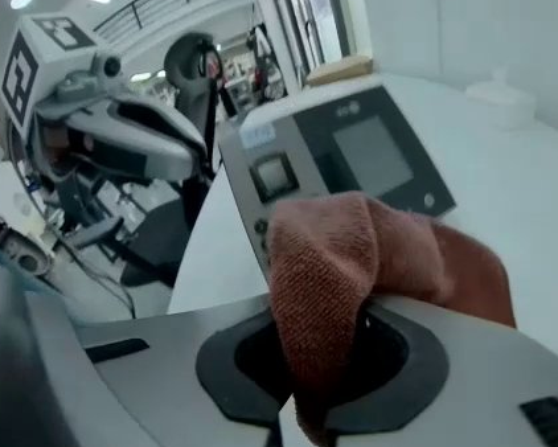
(1) Can you tell me which is farther away, the point at (254, 148) or the point at (239, 97)?
Solution: the point at (239, 97)
(2) Is the distance from the camera to the point at (247, 192) greater than the distance to the point at (410, 69)? (yes/no)
Solution: no
(3) what depth is the point at (302, 11) at
Solution: 159.0 cm
(4) So which is further, the point at (336, 352) or the point at (463, 209)?
Solution: the point at (463, 209)
